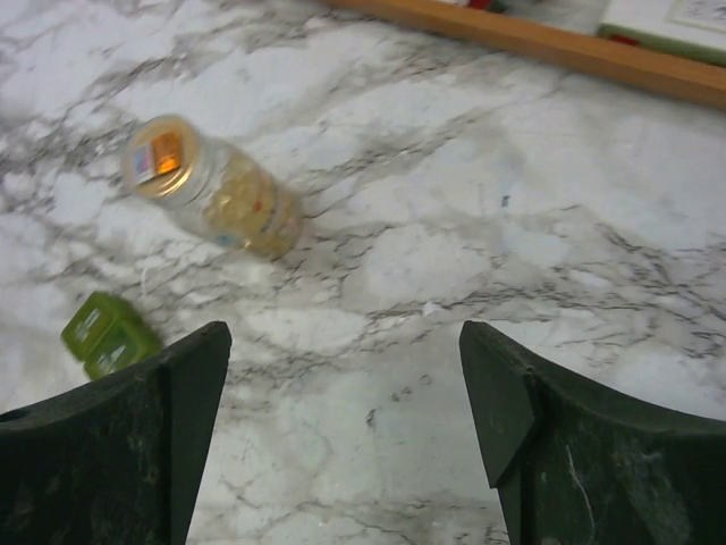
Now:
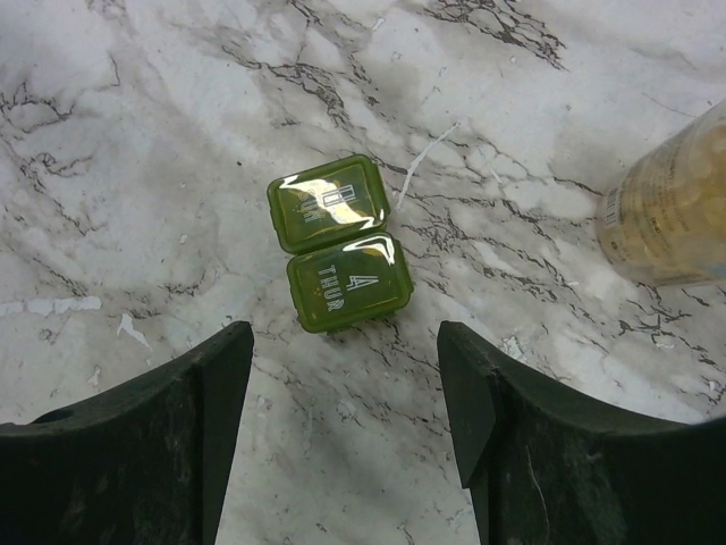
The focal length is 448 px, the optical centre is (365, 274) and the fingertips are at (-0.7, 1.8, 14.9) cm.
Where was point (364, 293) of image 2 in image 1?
[122, 357]
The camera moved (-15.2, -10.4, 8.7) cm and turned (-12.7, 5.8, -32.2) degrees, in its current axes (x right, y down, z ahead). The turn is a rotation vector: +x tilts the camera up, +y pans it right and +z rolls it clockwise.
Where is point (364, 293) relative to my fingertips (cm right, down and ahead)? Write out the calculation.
Same point in image 1: (122, 357)
Lens distortion: small
With the camera's turn undone = (122, 357) rotated by (12.7, -5.8, 32.2) degrees = (77, 97)
Shift in x = 77 − 364 = -287 px
Pixels from centre = 77 − 365 = -288 px
Depth = (focal length × move right − pixels from centre × move ahead) / shift = (448 × (-15.2) − (-288) × 8.7) / (-287) = (-6809.6 − (-2505.6)) / (-287) = -4304 / (-287) = 15.0 cm
Right of the camera = (x − centre x) × depth / focal length = (364 − 365) × 15.0 / 448 = 0.0 cm
Down from the camera = (y − centre y) × depth / focal length = (293 − 274) × 15.0 / 448 = 0.6 cm
From the fingertips = (right, down, depth) − fingertips = (0.0, 0.6, 15.0) − (-0.7, 1.8, 14.9) = (0.7, -1.2, 0.1) cm
Between the fingers? maybe
